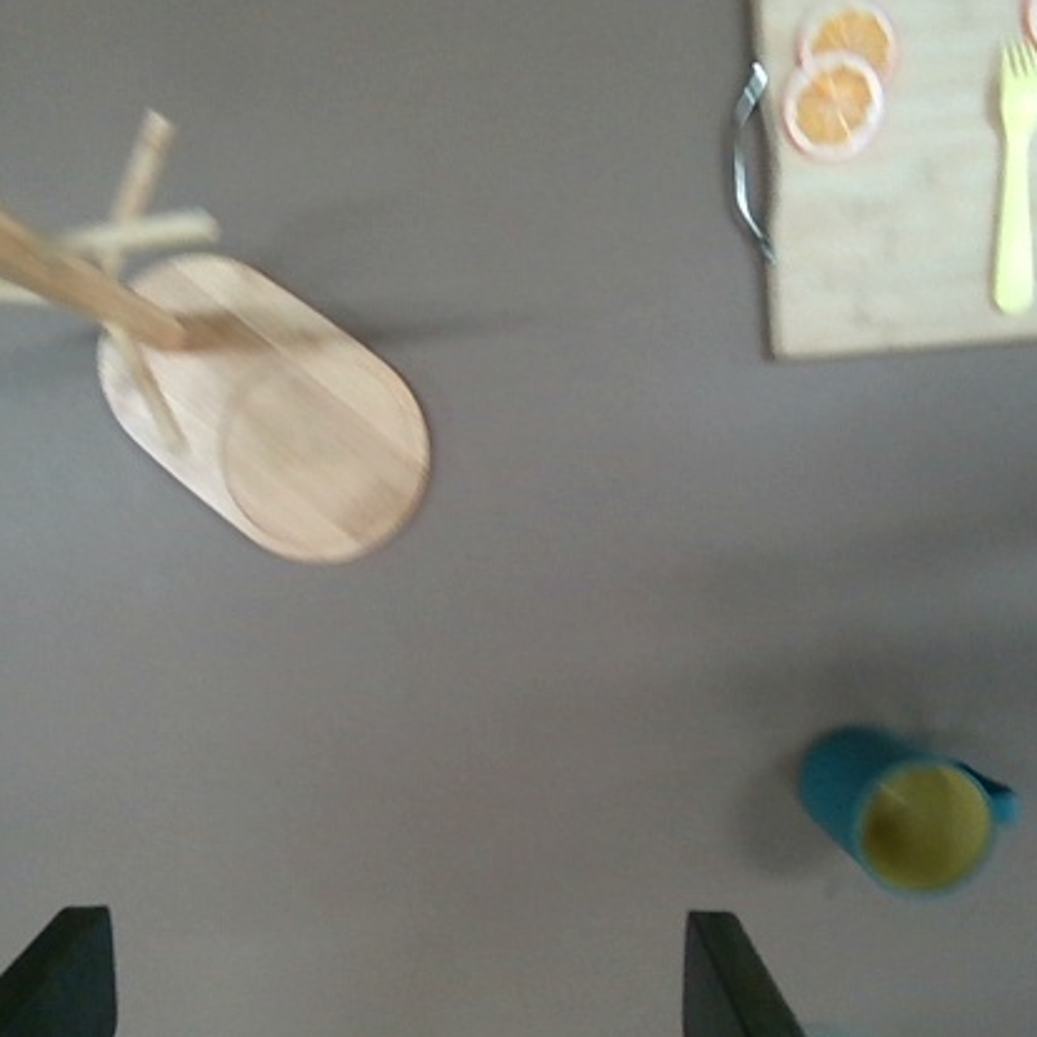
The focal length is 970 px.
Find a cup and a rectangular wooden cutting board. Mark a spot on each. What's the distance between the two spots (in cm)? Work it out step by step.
Cup: pixel (915, 815), depth: about 60.8 cm
Rectangular wooden cutting board: pixel (883, 231), depth: about 58.9 cm
Difference across the image: about 36.3 cm
Depth difference = 60.8 - 58.9 = 1.9 cm
Distance = sqrt(difference across the image^2 + depth difference^2) = sqrt(36.3^2 + 1.9^2) = 36.3 cm
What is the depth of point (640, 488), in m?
0.621
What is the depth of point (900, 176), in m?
0.585
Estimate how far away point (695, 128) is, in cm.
59.5
